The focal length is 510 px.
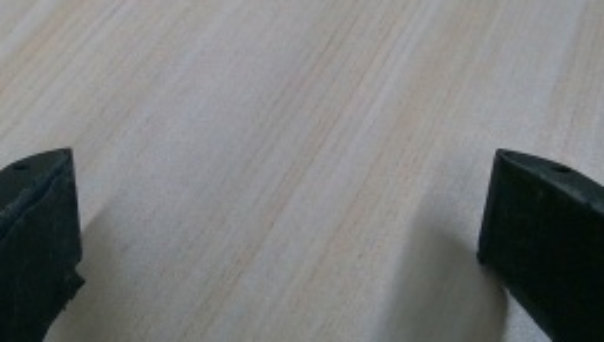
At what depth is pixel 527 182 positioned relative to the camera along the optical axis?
85mm

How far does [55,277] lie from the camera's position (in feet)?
0.251

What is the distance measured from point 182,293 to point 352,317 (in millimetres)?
33

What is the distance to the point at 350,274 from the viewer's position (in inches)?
4.18

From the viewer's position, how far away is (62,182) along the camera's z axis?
0.255 ft

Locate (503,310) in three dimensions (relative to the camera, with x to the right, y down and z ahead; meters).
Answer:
(0.039, 0.027, 0.107)

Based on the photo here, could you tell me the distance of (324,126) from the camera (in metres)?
0.120

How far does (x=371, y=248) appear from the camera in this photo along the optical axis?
10.9 cm

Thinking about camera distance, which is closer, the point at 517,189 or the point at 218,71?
the point at 517,189

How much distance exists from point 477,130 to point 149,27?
0.275 feet

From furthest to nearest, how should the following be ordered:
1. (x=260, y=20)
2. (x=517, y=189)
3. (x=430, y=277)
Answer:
1. (x=260, y=20)
2. (x=430, y=277)
3. (x=517, y=189)

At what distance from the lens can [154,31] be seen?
12.6 cm

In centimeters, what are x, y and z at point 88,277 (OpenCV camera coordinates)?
(-4.3, 2.1, 9.9)

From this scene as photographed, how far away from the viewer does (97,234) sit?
10.3 cm

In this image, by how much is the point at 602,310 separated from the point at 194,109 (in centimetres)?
8.5

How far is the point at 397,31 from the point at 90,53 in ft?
0.256

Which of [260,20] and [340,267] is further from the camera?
[260,20]

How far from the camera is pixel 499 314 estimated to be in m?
0.107

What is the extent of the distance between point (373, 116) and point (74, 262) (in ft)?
0.239

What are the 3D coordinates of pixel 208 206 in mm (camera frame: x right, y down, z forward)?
(-20, 8, 108)

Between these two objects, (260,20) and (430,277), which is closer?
(430,277)

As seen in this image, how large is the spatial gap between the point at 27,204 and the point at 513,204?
0.075 meters

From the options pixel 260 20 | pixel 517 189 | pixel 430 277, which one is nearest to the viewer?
pixel 517 189
